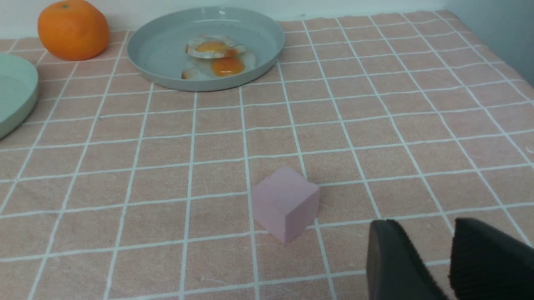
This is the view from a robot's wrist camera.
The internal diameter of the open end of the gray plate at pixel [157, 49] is 0.173 m.
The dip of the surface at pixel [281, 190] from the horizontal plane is 1 degree.
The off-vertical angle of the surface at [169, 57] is 90 degrees.
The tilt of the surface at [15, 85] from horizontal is 11 degrees.
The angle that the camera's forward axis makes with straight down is 47 degrees.
